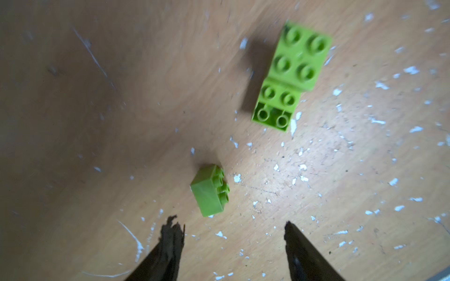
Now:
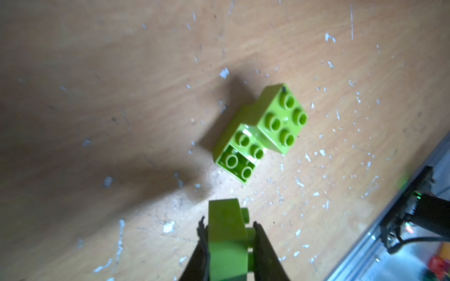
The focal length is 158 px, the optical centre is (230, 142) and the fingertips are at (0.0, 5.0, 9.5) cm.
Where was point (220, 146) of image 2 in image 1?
[255, 106]
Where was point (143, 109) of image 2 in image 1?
[196, 100]
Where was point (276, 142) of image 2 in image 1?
[294, 81]
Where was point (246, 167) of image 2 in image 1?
[280, 116]
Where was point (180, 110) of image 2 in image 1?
[219, 90]
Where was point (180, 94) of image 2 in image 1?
[215, 78]
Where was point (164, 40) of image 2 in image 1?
[194, 46]
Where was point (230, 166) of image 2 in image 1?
[263, 119]
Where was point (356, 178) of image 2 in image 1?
out of view
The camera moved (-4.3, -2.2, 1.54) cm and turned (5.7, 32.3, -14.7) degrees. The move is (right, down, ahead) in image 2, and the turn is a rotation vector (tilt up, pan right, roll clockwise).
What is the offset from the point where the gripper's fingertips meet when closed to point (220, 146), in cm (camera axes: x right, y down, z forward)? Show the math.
Match in image 1: (255, 106)
Lens distortion: small
Without the rotation = (255, 106) rotated by (-5.7, -32.3, 14.7) degrees = (170, 117)
Shift in x = 170 - 220 = -50 px
Pixels from centre = 170 - 230 = -60 px
Depth = (focal length · move right - pixels from centre · move ahead) / shift = (158 · (-4.3) - (-60) · 1.54) / (-50) = (-679.4 - (-92.4)) / (-50) = -587 / (-50) = 11.7 cm
Right of the camera = (x - centre x) · depth / focal length = (220 - 230) · 11.7 / 158 = -0.7 cm
Down from the camera = (y - centre y) · depth / focal length = (146 - 142) · 11.7 / 158 = 0.3 cm
From the fingertips = (right, down, depth) - fingertips = (-0.7, 0.3, 11.7) - (0.0, 5.0, 9.5) = (-0.7, -4.7, 2.2) cm
Is that point where the fingertips would close? no
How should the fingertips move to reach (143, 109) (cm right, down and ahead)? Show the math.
Match in image 1: (196, 100)
Lens distortion: small
Without the rotation = (196, 100) rotated by (-5.7, -32.3, 14.7) degrees = (96, 83)
Shift in x = 96 - 143 = -47 px
Pixels from centre = 96 - 230 = -134 px
Depth = (focal length · move right - pixels from centre · move ahead) / shift = (158 · (-4.3) - (-134) · 1.54) / (-47) = (-679.4 - (-206.36)) / (-47) = -473.04 / (-47) = 10.1 cm
Right of the camera = (x - centre x) · depth / focal length = (143 - 230) · 10.1 / 158 = -5.6 cm
Down from the camera = (y - centre y) · depth / focal length = (109 - 142) · 10.1 / 158 = -2.1 cm
From the fingertips = (right, down, depth) - fingertips = (-5.6, -2.1, 10.1) - (0.0, 5.0, 9.5) = (-5.6, -7.1, 0.6) cm
Is that point where the fingertips would close? no
